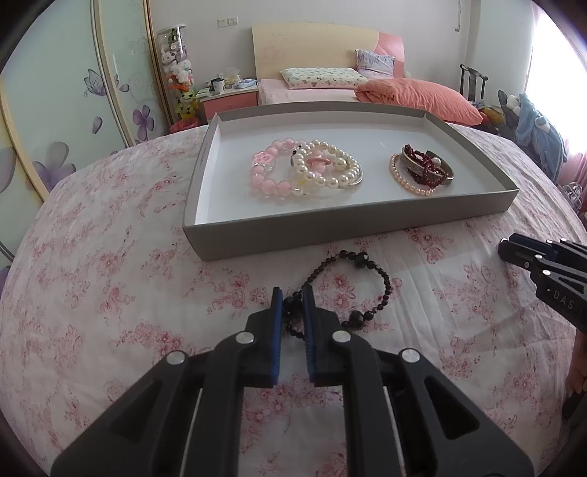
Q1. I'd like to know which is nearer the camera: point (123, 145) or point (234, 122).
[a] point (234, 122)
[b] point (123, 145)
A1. [a] point (234, 122)

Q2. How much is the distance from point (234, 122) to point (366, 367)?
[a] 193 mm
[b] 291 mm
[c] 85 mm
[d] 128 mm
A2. [b] 291 mm

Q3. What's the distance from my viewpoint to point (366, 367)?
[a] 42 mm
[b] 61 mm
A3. [b] 61 mm

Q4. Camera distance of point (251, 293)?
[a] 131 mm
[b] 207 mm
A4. [a] 131 mm

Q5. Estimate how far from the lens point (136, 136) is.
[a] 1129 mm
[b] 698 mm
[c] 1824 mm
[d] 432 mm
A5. [a] 1129 mm

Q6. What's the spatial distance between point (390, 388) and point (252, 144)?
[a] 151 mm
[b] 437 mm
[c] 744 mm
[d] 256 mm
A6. [d] 256 mm

